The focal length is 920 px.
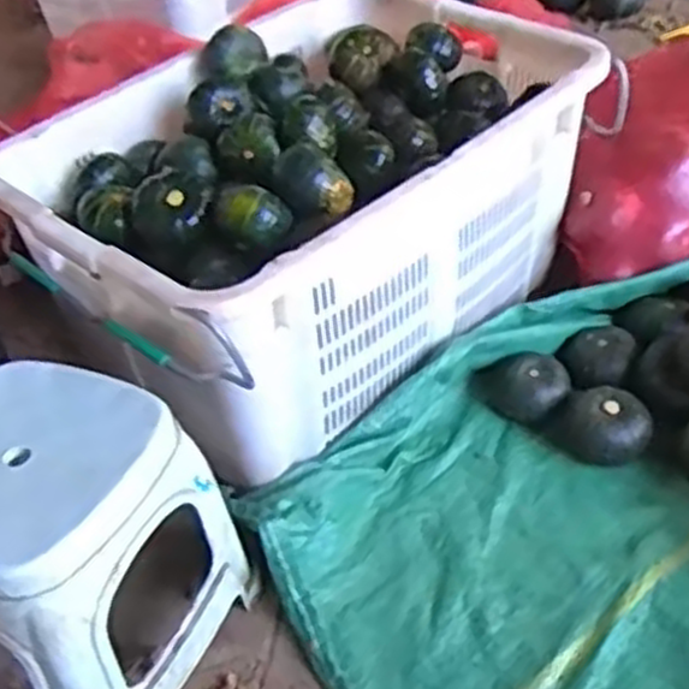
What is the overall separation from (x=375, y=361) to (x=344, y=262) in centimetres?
16.4

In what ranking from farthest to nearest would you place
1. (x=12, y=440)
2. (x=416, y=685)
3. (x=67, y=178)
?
(x=67, y=178) > (x=416, y=685) > (x=12, y=440)

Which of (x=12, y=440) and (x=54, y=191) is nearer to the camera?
(x=12, y=440)

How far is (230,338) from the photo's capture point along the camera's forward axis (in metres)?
0.84

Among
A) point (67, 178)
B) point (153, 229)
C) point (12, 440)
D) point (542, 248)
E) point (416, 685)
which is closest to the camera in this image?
point (12, 440)

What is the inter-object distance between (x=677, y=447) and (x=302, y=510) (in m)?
0.43

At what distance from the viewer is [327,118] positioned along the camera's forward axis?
1.08 m

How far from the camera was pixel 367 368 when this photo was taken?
1043 millimetres

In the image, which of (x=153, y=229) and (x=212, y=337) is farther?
(x=153, y=229)

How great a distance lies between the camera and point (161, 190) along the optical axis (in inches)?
39.79

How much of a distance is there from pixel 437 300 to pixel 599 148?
34.4cm

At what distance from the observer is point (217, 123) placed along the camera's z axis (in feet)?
3.66

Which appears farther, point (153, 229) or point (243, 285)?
point (153, 229)

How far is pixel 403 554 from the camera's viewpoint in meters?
1.00

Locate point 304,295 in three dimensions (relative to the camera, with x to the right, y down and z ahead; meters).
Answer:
(-0.039, -0.048, 0.898)

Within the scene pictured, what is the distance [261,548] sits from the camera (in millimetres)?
966

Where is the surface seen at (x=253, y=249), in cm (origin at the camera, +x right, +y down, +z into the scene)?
(-10.2, -10.6, 102.5)

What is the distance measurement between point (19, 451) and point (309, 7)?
0.80 meters

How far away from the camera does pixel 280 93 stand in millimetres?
1160

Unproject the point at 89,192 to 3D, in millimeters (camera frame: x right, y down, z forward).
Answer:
(-296, -176, 1069)

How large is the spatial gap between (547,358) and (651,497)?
0.699 ft

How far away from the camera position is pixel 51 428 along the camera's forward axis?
806 millimetres

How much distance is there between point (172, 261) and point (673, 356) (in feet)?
1.92
